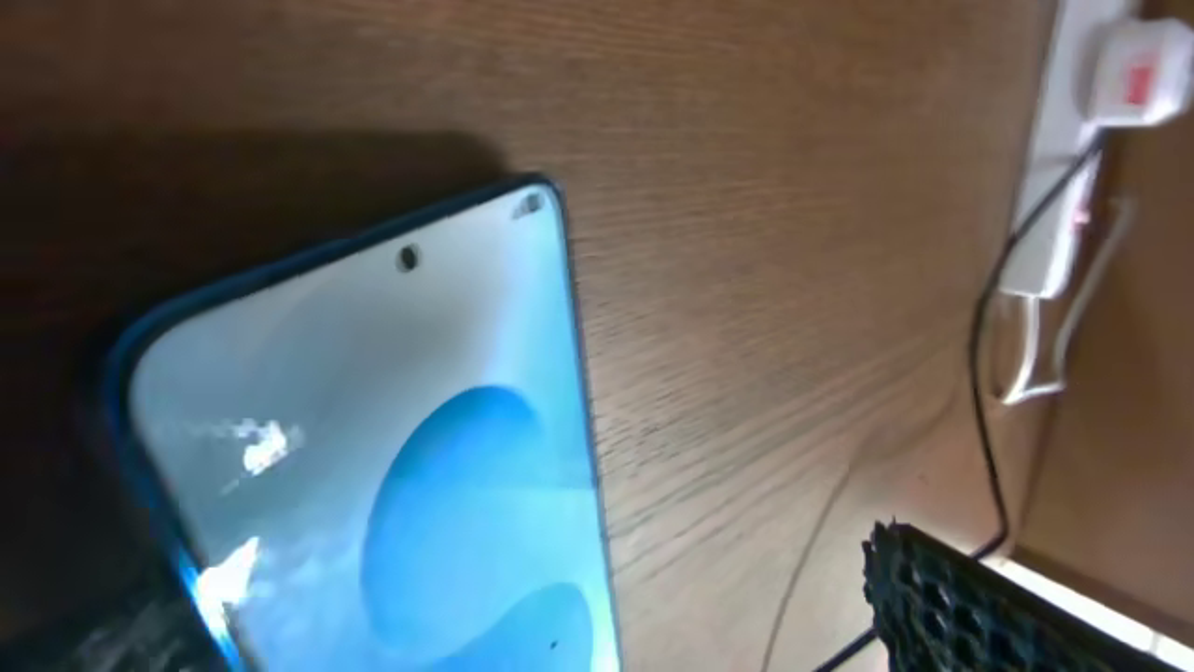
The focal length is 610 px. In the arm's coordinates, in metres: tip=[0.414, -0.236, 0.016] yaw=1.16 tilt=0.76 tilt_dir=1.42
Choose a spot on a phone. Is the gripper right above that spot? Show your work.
Phone: at (346, 400)
Spot straight below the gripper: (511, 496)
Error right in the picture ~ -0.028 m
Error up in the picture ~ 0.026 m
Picture right, in the arm's axes = (cos(yaw), sin(yaw)) = (cos(1.16), sin(1.16)) = (0.399, 0.917)
Picture up, in the arm's axes = (-sin(yaw), cos(yaw)) = (-0.917, 0.399)
Move = error right * picture right + error up * picture up = -0.028 * (0.399, 0.917) + 0.026 * (-0.917, 0.399) = (-0.035, -0.015) m
Goal = tip + move = (0.414, -0.236) + (-0.035, -0.015) = (0.379, -0.251) m
Distance to move = sqrt((-0.035)**2 + (-0.015)**2) = 0.038 m
Lined up (within 0.02 m)? 0.038 >= 0.02, so no
